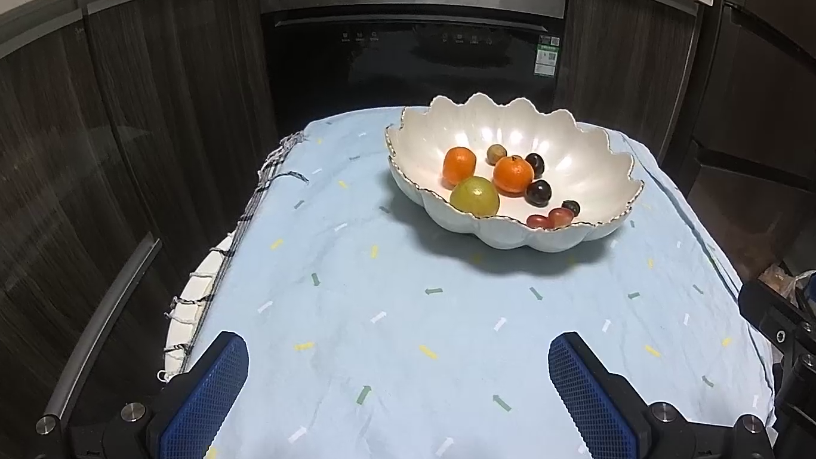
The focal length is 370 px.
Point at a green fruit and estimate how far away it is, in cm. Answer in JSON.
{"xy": [477, 197], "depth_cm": 33.1}
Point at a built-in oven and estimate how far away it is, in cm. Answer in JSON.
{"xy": [370, 41], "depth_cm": 61.8}
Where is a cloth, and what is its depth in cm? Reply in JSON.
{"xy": [400, 437], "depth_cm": 20.9}
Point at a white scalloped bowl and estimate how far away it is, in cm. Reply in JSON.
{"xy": [582, 171], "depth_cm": 41.6}
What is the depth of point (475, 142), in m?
0.467
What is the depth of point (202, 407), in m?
0.075
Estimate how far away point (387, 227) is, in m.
0.365
